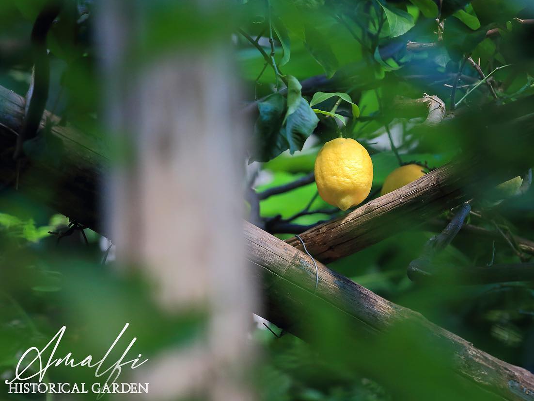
Prompt: How wide does the hand have to open to take the partially hidden lemon at 343,173? Measure in centimeters.
Response: 7.8 cm

Prompt: I need the width of the green leaf at 298,116. Measure in centimeters.
Response: 4.0 cm

Prompt: What is the distance between the partially hidden lemon at 343,173 and the thin metal wire at 313,262, measured point to point? Measure in centimeters.
Response: 12.6 cm

Prompt: Length of the straight line joining the dry broken branch stub at 421,108 and the green leaf at 298,116? Measure in centimeters.
Response: 15.2 cm

Prompt: Tell me how far into the scene the thin metal wire at 313,262 sits, measured from the camera. Measure in centimeters.
Response: 97.3 cm

